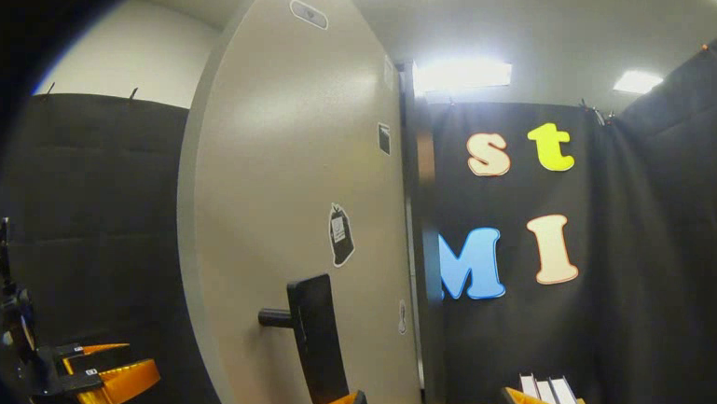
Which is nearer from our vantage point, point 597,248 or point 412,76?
point 412,76

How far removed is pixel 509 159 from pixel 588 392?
0.948m

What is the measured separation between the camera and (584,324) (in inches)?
25.00

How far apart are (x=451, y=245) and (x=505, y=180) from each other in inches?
12.38

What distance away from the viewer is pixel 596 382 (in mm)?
536

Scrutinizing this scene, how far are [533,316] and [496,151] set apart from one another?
2.116 ft

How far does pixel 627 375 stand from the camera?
428mm

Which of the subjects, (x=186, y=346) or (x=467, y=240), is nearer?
(x=186, y=346)

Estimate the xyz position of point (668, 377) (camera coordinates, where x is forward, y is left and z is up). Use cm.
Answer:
(30.6, -76.2, -46.2)

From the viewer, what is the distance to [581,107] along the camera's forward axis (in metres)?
0.922

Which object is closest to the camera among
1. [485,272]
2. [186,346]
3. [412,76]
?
[412,76]

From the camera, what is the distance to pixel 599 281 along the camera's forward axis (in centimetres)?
64.7

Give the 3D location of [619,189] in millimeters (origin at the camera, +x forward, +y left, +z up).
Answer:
(685, -802, 95)

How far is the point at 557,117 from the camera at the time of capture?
934 mm

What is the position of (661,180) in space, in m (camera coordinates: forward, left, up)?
(0.532, -0.840, 0.139)

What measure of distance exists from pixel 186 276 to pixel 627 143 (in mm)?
1135

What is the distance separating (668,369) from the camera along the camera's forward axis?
12.61 inches

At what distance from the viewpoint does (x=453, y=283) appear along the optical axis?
33.26 inches

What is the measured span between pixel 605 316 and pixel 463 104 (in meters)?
0.983

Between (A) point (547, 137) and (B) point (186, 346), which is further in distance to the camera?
(A) point (547, 137)

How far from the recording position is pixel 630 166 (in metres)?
0.661

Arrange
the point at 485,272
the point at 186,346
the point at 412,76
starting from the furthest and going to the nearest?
the point at 485,272, the point at 186,346, the point at 412,76

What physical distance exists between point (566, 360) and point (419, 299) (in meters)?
0.700
